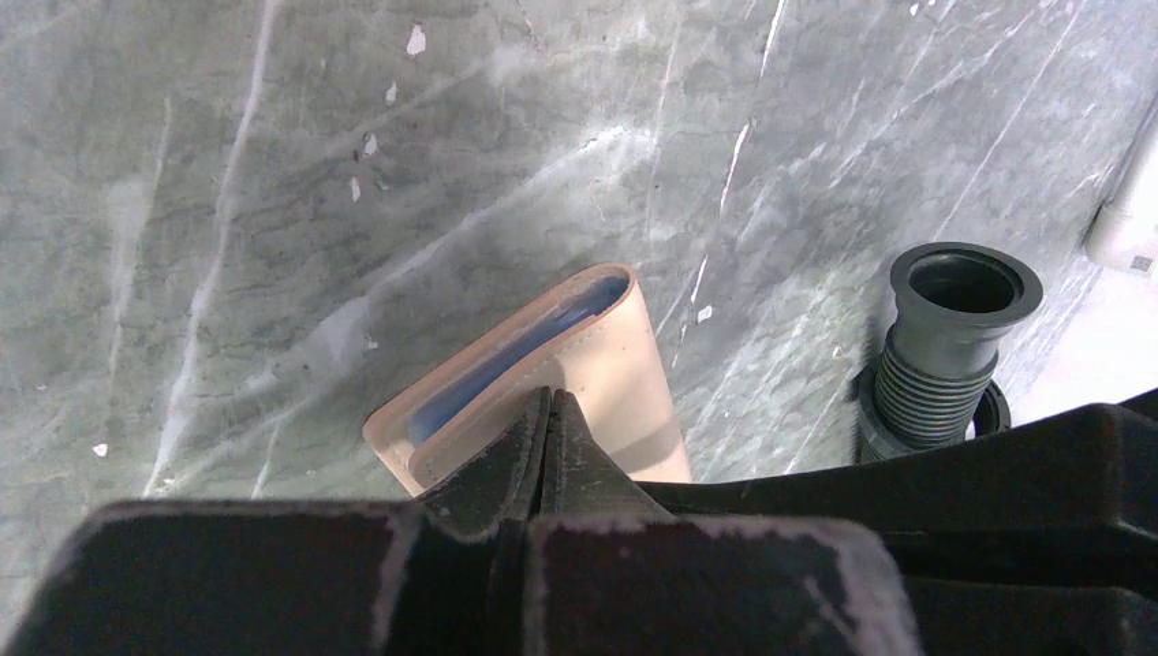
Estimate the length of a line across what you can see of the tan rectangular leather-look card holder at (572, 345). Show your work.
Real span ≈ 8.3 cm
Opposite edges: (374, 448), (662, 368)
Span in the image = √((662 − 374)² + (448 − 368)²) = 299 px
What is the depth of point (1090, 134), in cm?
35.5
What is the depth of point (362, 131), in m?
0.111
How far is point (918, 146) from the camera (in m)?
0.238
